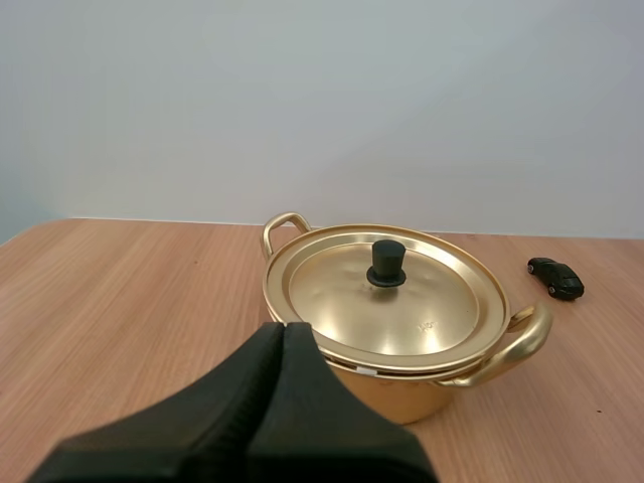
**Where the short black knob located at (387, 252) currently is, that's where the car located at (565, 286) should go; what's the move in the camera's left/right, up/down and forward/back directions?**
left: 19.3 centimetres; up: 3.7 centimetres; back: 11.9 centimetres

**does moving the lid to the car mean bringing it closer to the camera or farther from the camera?**
farther

**Horizontally in the photo, is the path from the lid to the car to the right or to the left?**
right

